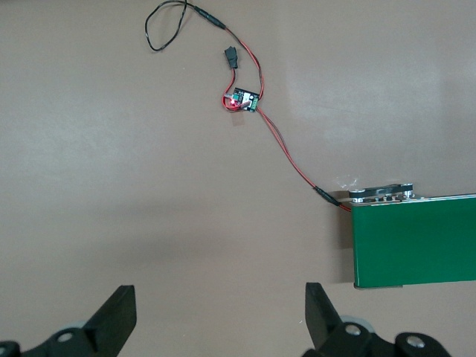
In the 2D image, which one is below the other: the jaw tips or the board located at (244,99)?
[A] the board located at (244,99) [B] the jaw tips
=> B
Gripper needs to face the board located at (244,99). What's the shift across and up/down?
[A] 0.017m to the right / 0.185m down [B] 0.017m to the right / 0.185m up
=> B
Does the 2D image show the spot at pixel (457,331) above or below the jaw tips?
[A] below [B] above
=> A
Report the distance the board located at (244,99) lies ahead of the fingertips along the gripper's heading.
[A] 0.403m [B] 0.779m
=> A
